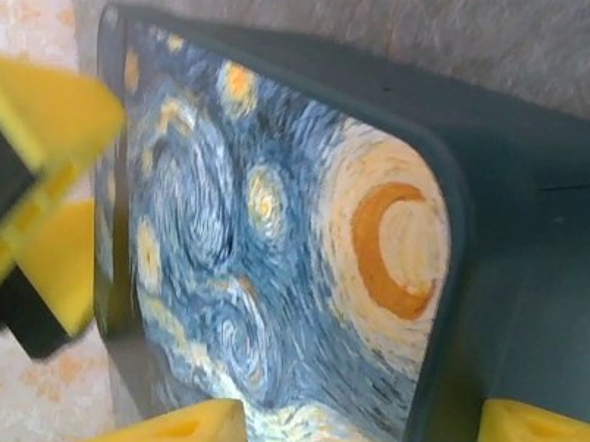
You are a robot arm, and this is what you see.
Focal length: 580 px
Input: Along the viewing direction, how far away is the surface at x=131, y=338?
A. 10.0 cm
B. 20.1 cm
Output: B.
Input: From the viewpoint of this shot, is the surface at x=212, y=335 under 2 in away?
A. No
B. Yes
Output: A.
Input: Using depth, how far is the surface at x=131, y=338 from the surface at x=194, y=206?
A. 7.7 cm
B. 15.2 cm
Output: A.
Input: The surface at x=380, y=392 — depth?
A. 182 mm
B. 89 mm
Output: B.
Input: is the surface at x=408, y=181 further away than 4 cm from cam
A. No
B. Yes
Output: B.
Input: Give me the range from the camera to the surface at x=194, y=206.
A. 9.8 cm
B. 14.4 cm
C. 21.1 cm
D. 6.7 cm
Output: B.
